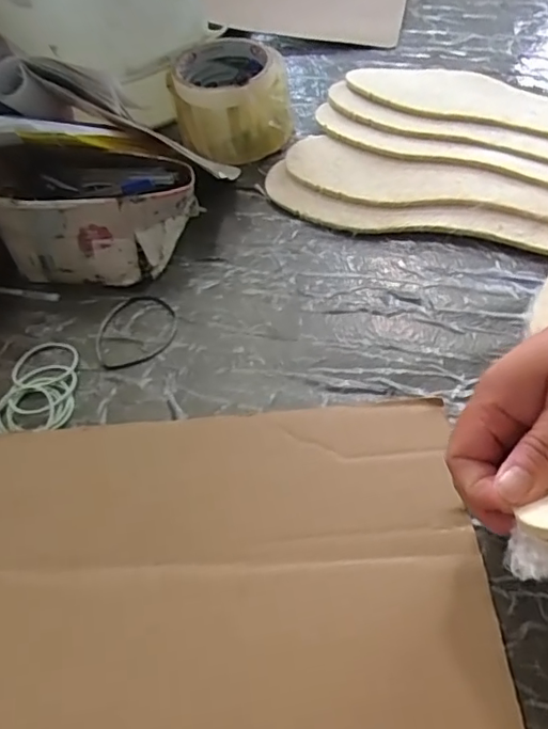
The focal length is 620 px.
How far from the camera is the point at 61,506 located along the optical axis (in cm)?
36.3

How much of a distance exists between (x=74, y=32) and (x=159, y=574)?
41.4cm

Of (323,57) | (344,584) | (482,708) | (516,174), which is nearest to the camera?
(482,708)

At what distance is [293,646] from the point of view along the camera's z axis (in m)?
0.313

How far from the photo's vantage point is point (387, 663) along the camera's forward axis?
1.002 ft

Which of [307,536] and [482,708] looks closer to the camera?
[482,708]

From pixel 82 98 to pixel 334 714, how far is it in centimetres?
44.1

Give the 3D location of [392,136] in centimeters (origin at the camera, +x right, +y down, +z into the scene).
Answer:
(10.2, -19.7, 50.8)

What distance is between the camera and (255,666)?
12.17 inches

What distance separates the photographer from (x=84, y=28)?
481mm

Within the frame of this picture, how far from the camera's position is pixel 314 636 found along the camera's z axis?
12.37 inches

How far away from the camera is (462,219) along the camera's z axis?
17.77 inches

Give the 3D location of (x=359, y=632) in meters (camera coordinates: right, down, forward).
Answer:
(0.042, 0.127, 0.313)

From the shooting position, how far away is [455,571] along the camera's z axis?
1.052 ft

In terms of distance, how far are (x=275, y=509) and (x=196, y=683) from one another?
87 millimetres

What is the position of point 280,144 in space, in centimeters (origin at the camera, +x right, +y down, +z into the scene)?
(0.6, -20.0, 54.3)

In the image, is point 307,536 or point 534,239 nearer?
point 307,536

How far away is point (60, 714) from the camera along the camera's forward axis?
0.303 m

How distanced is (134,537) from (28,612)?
5.8 centimetres

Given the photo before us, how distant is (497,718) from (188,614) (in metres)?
0.149

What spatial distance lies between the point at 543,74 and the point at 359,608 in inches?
20.48

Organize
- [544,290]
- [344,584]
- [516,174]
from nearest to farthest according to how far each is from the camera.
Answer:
[344,584], [544,290], [516,174]
